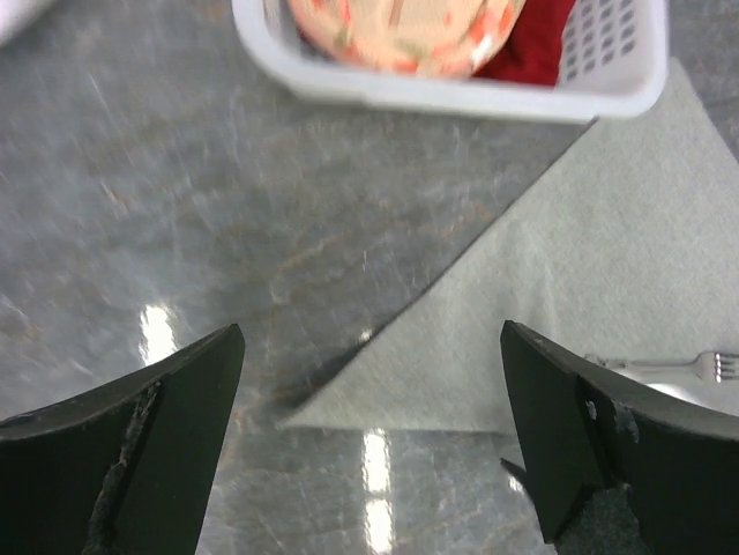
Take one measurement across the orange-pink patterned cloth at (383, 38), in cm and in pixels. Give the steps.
True span ≈ 13.6 cm
Edge pixels: (308, 38), (506, 38)
Apparent span = 506 - 308 = 198 px
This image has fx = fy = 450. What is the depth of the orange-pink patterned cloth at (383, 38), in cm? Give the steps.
Depth = focal length × true span / apparent span = 450 × 13.6 / 198 = 30.9 cm
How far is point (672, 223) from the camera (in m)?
0.421
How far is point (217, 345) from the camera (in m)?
0.127
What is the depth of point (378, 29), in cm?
28.9
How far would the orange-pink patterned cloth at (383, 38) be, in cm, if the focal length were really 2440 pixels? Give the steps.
Depth = focal length × true span / apparent span = 2440 × 13.6 / 198 = 167.6 cm
